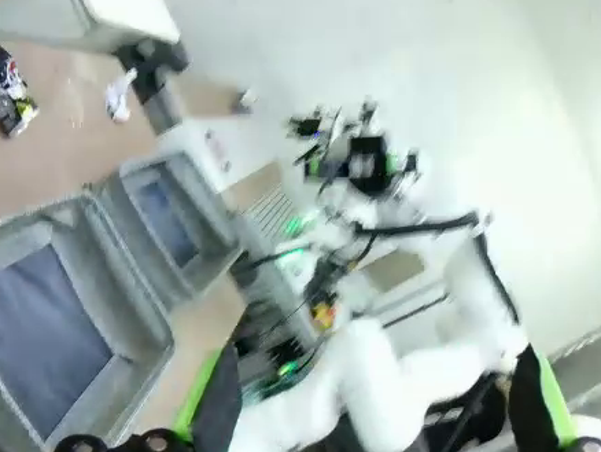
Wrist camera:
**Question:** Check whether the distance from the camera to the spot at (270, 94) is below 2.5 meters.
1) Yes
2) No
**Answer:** 2

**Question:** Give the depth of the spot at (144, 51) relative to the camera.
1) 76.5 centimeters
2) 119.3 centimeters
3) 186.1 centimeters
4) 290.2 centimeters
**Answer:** 4

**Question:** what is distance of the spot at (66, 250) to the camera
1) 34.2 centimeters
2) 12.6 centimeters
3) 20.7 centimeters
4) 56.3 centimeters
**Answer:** 4

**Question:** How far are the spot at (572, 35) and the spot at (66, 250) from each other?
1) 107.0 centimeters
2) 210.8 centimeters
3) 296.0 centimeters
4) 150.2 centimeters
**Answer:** 3

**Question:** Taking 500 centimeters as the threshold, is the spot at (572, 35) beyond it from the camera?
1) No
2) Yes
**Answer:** 1

